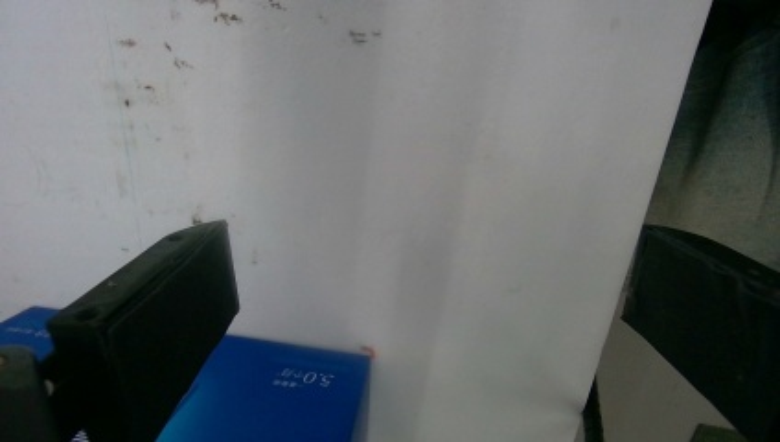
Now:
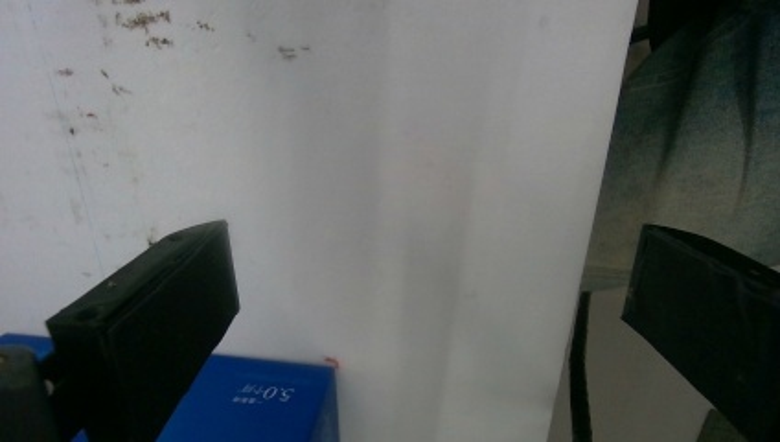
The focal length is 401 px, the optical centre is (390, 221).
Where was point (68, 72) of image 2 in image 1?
[131, 43]
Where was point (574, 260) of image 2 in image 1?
[621, 255]
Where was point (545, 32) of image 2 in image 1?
[615, 31]
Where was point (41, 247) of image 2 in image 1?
[81, 220]
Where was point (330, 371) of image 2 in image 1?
[366, 360]
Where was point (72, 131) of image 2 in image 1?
[127, 103]
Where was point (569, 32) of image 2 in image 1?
[638, 33]
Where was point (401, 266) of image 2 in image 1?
[451, 254]
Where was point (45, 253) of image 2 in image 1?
[84, 226]
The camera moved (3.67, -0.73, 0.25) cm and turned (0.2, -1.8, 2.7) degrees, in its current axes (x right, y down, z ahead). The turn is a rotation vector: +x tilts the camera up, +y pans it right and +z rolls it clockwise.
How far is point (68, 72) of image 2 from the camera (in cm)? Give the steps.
In image 1: (131, 43)
Lens distortion: small
With the camera's turn undone = (131, 43) rotated by (-0.2, 1.8, -2.7) degrees = (141, 60)
Parallax in x = 141 - 68 = 73 px
Pixels from centre = 141 - 390 = -249 px
Depth = (focal length × move right - pixels from centre × move ahead) / parallax = (401 × 3.67 - (-249) × 0.25) / 73 = (1471.67 - (-62.25)) / 73 = 1533.92 / 73 = 21.0 cm
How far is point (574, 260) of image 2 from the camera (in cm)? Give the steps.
In image 1: (621, 255)
Lens distortion: small
With the camera's turn undone = (621, 255) rotated by (-0.2, 1.8, -2.7) degrees = (640, 246)
Parallax in x = 640 - 574 = 66 px
Pixels from centre = 640 - 390 = 250 px
Depth = (focal length × move right - pixels from centre × move ahead) / parallax = (401 × 3.67 - 250 × 0.25) / 66 = (1471.67 - 62.5) / 66 = 1409.17 / 66 = 21.4 cm
